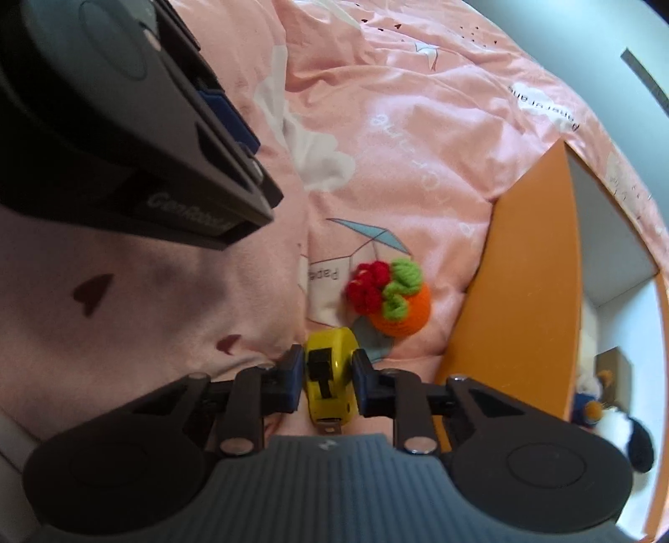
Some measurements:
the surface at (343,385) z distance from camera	5 in
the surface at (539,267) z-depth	6 in
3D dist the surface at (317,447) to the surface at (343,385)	3 in
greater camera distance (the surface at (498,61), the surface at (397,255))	The surface at (498,61)
